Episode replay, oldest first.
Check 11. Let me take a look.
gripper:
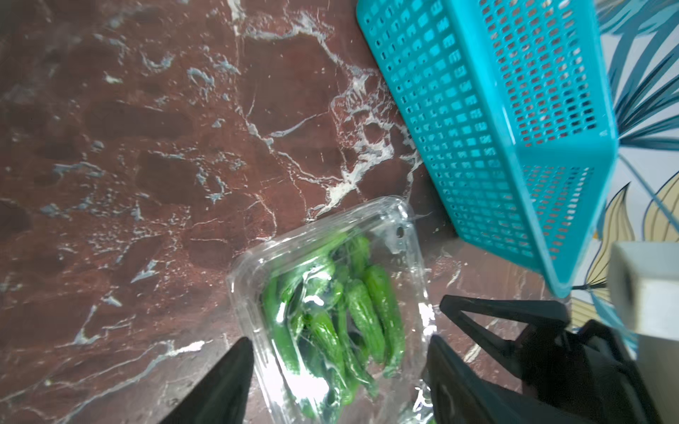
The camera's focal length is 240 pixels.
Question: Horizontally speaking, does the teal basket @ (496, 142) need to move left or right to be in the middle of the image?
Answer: Left.

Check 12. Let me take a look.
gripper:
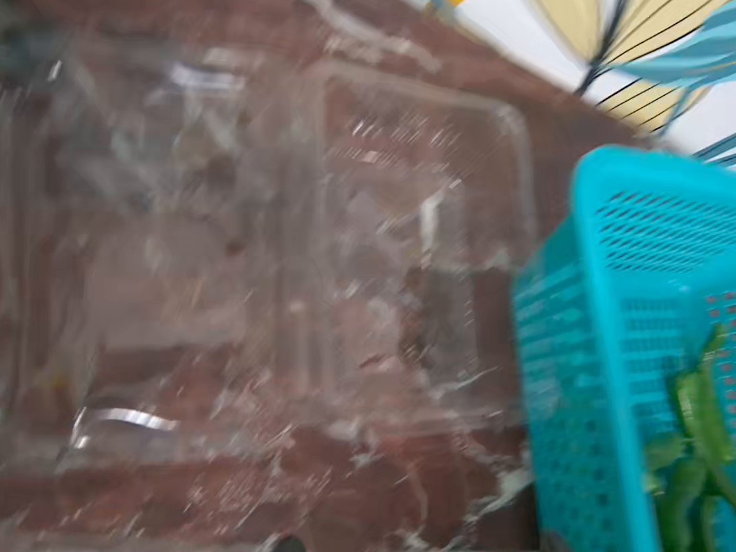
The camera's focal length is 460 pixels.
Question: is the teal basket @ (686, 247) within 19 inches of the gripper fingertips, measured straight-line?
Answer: Yep.

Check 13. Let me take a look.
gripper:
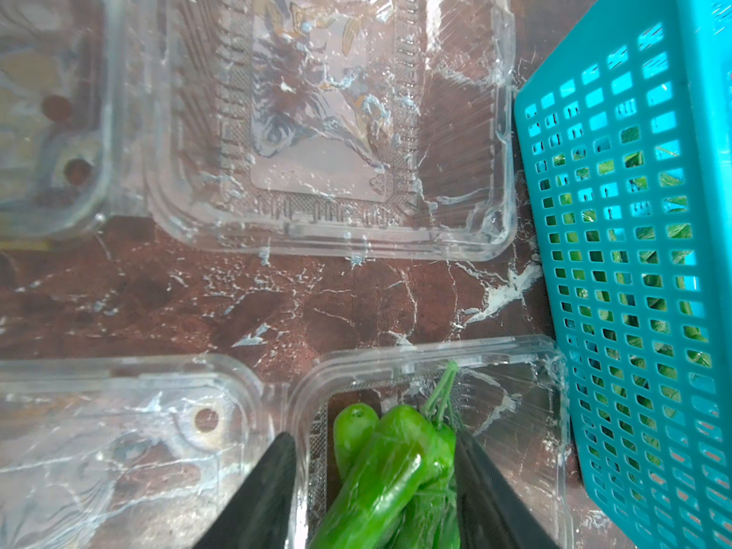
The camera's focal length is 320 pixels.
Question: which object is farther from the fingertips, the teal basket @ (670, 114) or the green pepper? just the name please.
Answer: The teal basket.

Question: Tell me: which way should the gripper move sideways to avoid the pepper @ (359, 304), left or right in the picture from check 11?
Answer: Left.

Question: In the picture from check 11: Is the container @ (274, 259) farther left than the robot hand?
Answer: Yep.

